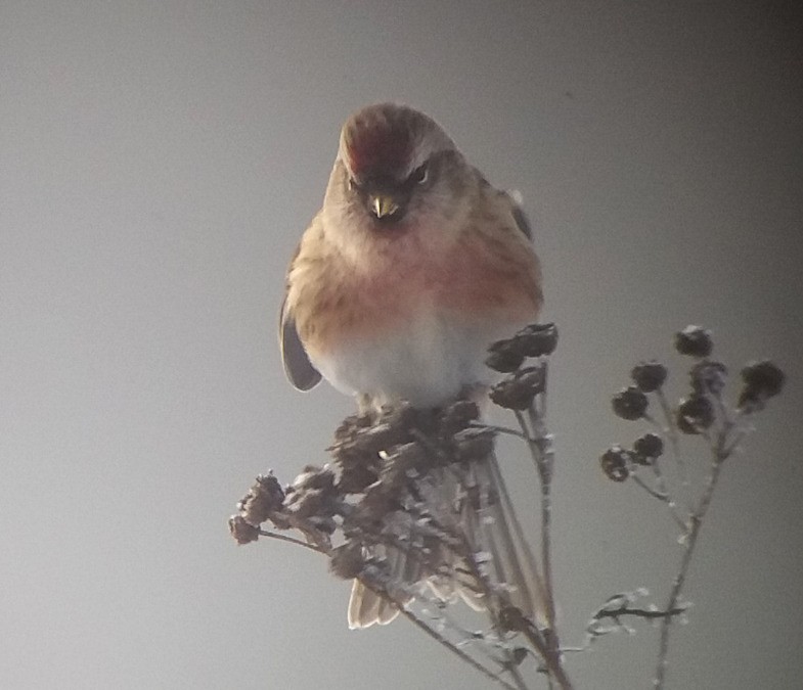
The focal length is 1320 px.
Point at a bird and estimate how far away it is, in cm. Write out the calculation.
Pixel: (410, 294)
Endpoints: (390, 102), (467, 601)
Span in pixels = sqrt((467 - 390)**2 + (601 - 102)**2) = 505 px
Physical span ~ 11.5 cm
Depth = focal length * physical span / span in pixels = 1320 * 11.5 / 505 = 30.1 cm
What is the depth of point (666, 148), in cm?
33.6
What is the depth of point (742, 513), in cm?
32.2
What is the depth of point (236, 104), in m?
0.35
